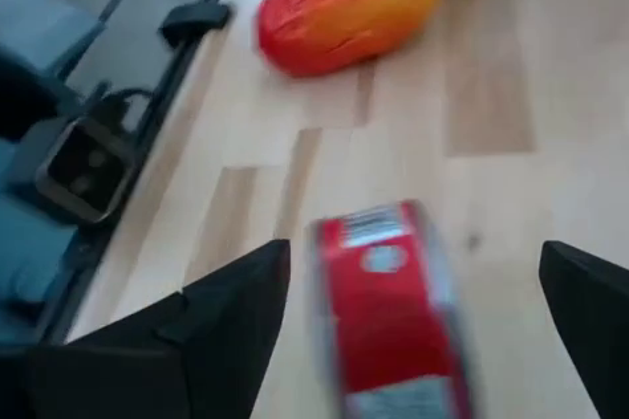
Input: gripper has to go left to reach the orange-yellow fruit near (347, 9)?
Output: Yes
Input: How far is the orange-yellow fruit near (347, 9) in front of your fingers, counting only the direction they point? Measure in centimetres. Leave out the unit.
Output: 17.2
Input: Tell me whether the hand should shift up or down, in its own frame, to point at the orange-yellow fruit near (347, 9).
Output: up
